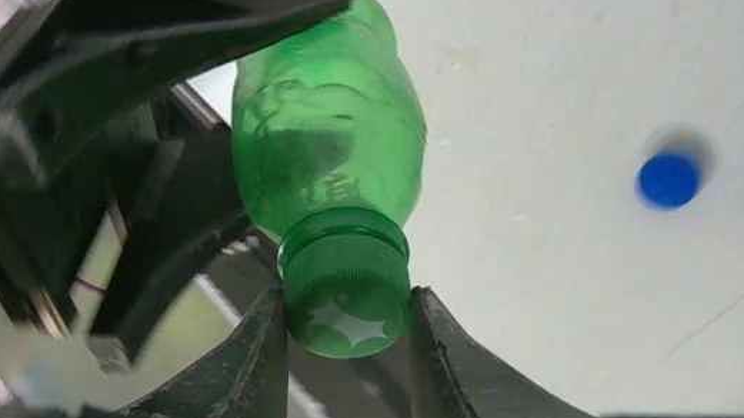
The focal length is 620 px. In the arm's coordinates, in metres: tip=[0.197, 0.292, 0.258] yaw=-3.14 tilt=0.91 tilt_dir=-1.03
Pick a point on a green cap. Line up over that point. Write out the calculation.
Green cap: pixel (346, 293)
Where the gripper would land: (594, 201)
Error right in the image ≈ 0.009 m (measured parallel to the ground, though from here the point appears left of the landing spot)
Error up in the image ≈ 0.006 m (measured parallel to the ground, though from here the point appears below the landing spot)
Image right, in the arm's axes = (cos(yaw), sin(yaw)) = (cos(-3.14), sin(-3.14)) = (-1.000, -0.002)
Image up, in the arm's axes = (-sin(yaw), cos(yaw)) = (0.002, -1.000)
Move = error right × image right + error up × image up = 0.009 × (-1.000, -0.002) + 0.006 × (0.002, -1.000) = (-0.009, -0.006) m
New position = tip + move = (0.197, 0.292) + (-0.009, -0.006) = (0.188, 0.286) m
Length of the move = √((-0.009)² + (-0.006)²) = 0.011 m
Already lined up (within 0.02 m)? 0.011 < 0.02, so yes
